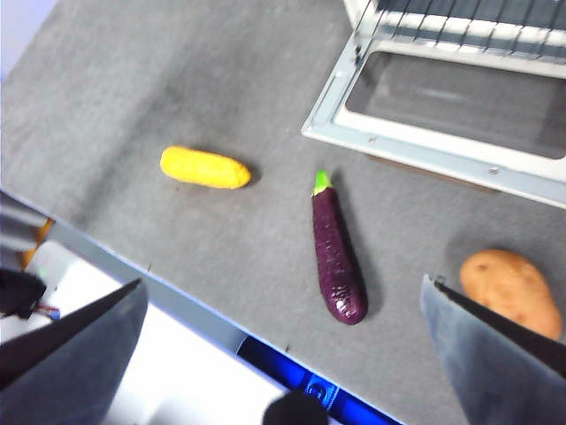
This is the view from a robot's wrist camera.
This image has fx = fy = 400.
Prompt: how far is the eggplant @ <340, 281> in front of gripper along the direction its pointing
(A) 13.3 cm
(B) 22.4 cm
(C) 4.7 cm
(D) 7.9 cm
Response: (B)

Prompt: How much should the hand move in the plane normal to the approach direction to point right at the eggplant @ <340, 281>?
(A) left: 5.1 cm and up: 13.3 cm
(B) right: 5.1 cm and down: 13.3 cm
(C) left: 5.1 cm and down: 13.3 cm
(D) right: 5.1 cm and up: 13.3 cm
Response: (B)

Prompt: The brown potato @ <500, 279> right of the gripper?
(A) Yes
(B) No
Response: (A)

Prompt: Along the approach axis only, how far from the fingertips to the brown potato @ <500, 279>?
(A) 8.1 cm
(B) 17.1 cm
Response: (B)

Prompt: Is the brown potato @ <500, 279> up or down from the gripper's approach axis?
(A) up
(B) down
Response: (B)

